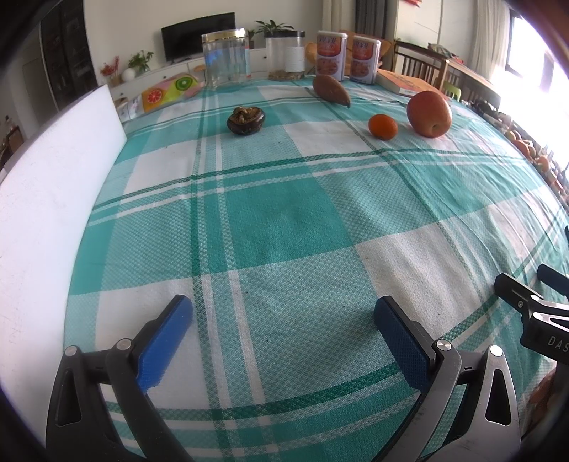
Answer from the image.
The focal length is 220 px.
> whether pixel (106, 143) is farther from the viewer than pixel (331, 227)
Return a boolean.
true
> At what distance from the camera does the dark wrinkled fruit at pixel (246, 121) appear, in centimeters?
Roughly 20.5 cm from the viewpoint.
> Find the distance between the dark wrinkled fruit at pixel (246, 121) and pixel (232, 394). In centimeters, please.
It comes to 23.0 cm.
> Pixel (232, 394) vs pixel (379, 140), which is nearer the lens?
The closer one is pixel (232, 394).
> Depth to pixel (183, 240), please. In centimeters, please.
13.7 cm.
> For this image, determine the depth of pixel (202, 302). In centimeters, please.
Roughly 11.2 cm.
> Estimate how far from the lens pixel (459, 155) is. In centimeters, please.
21.8 cm or so.
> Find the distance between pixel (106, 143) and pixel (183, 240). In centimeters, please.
Just about 19.5 cm.
